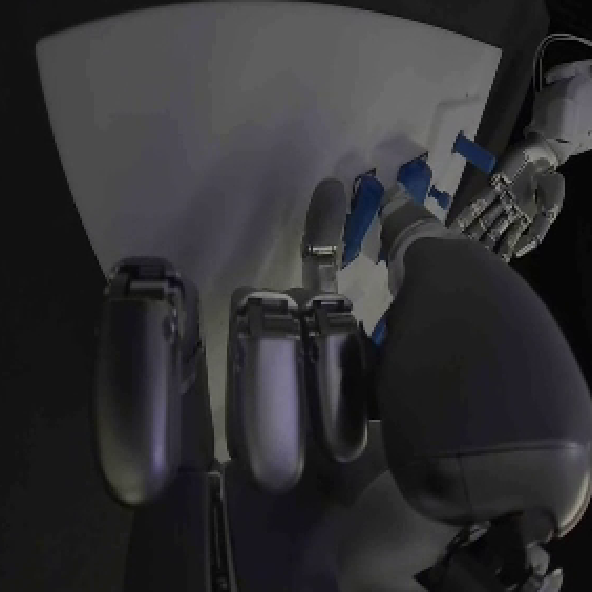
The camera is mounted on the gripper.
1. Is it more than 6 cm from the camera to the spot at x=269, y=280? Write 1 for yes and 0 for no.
1
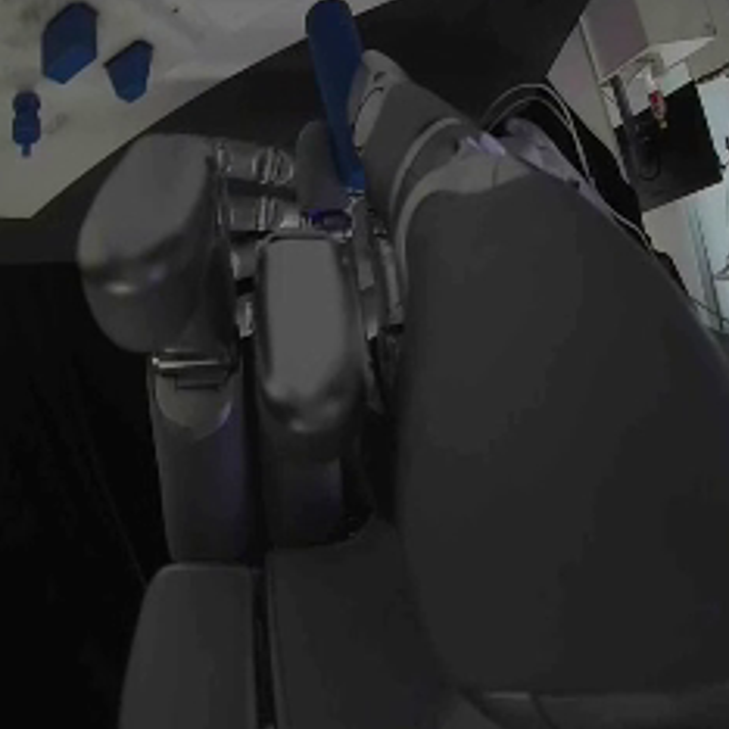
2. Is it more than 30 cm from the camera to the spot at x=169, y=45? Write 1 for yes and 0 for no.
0
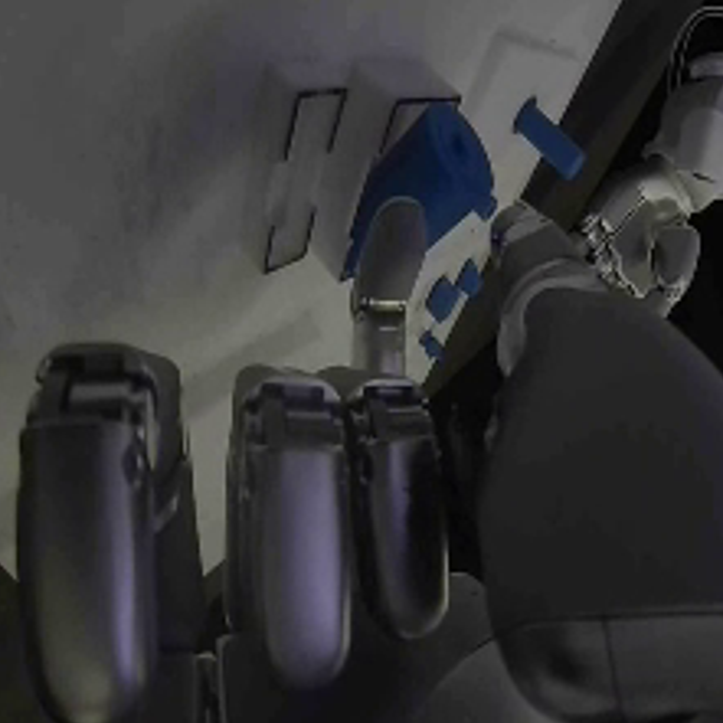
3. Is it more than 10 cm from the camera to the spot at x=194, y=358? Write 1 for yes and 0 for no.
1
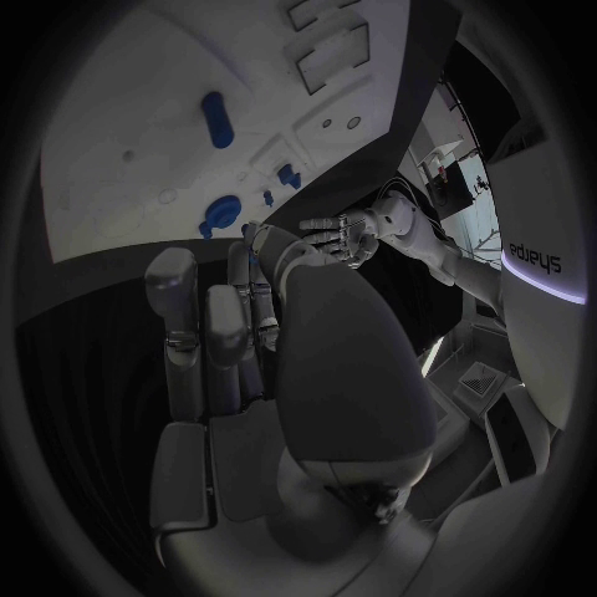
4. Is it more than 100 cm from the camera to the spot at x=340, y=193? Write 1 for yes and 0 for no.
0
